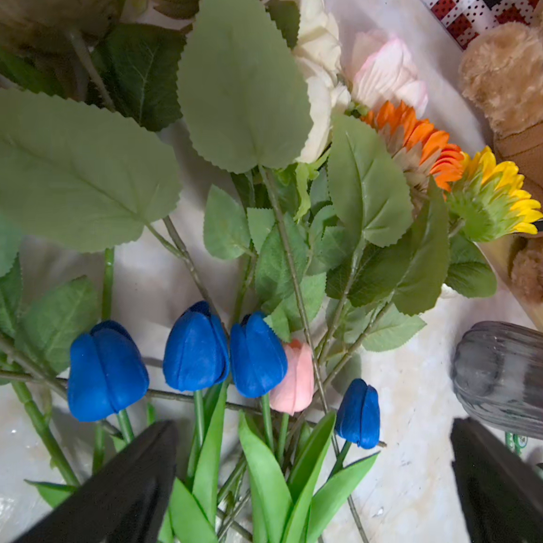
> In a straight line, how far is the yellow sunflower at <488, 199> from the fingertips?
23.0 cm
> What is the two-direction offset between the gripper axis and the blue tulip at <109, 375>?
Left: 9.8 cm, down: 2.8 cm
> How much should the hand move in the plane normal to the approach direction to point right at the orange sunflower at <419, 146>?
Right: 7.7 cm, up: 5.1 cm
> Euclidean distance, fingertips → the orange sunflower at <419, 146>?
19.9 cm
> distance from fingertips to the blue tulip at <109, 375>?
11.3 cm
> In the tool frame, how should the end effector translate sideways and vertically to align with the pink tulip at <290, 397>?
Left: 1.4 cm, down: 8.0 cm
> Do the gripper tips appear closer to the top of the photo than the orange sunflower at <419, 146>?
No
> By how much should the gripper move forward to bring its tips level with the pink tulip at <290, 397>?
8.3 cm
